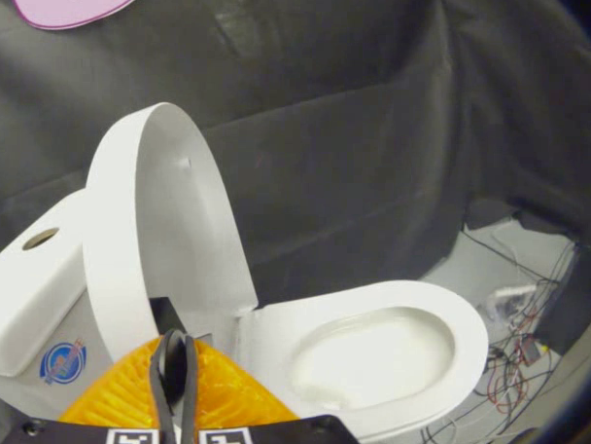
The open bowl @ x=370, y=357 sits 49.6 centimetres from the camera.
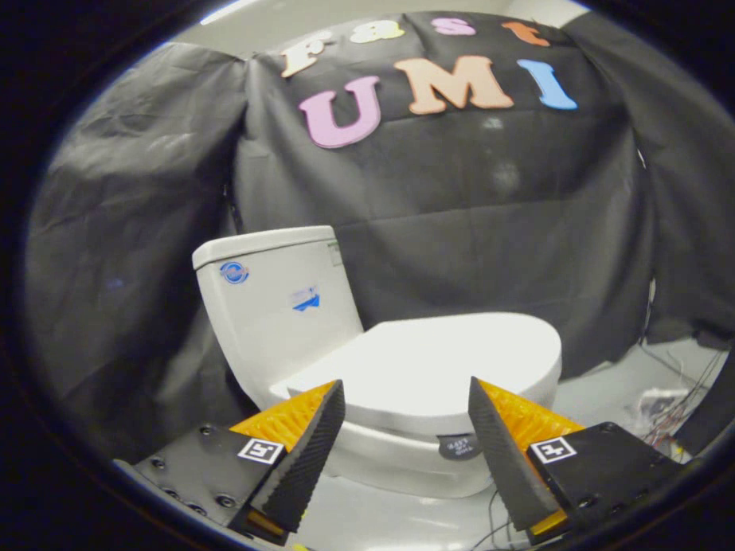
The spot at pixel x=216, y=357 sits 53.2 centimetres from the camera.
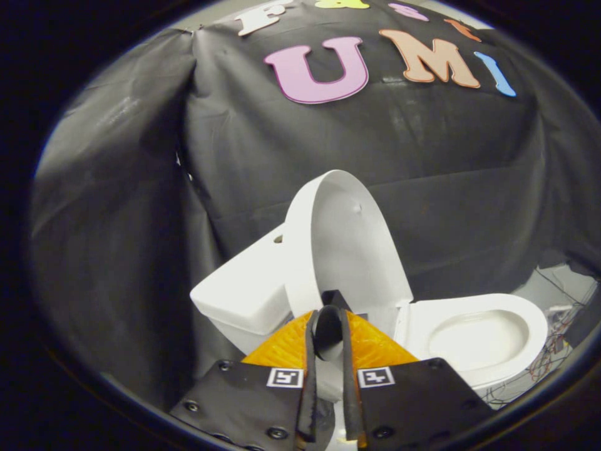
The tank @ x=241, y=294 sits 18.7 centimetres from the camera.
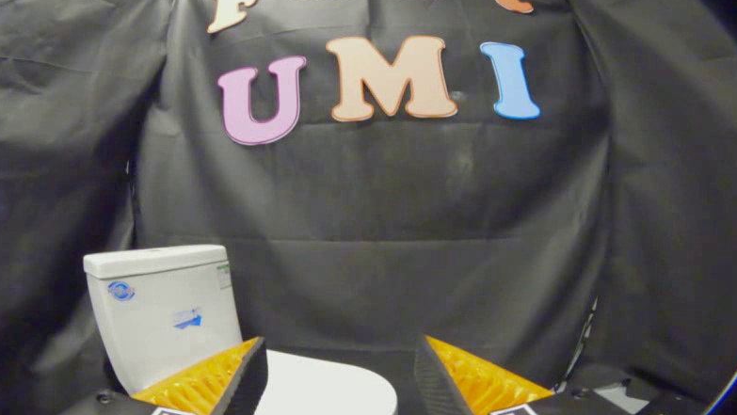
The spot at pixel x=344, y=87 sits 79.6 centimetres from the camera.
